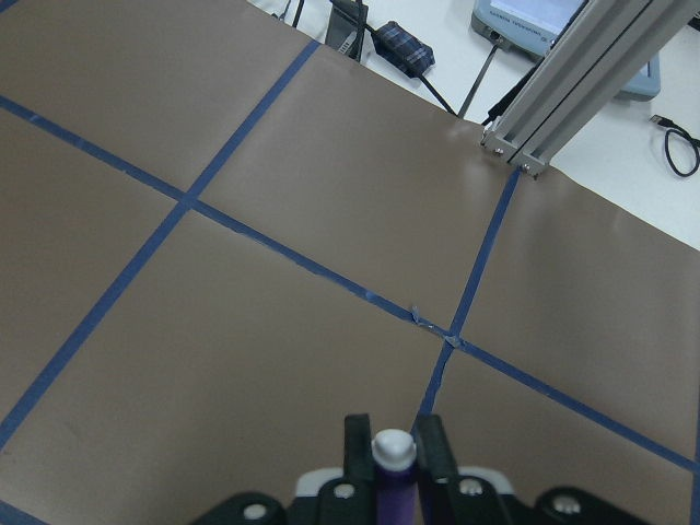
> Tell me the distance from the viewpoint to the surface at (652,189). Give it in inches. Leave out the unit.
27.2
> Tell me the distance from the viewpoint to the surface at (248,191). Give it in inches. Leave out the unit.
17.0
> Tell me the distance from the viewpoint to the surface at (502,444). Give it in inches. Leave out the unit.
15.5
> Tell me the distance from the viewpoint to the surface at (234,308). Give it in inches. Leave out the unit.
15.2
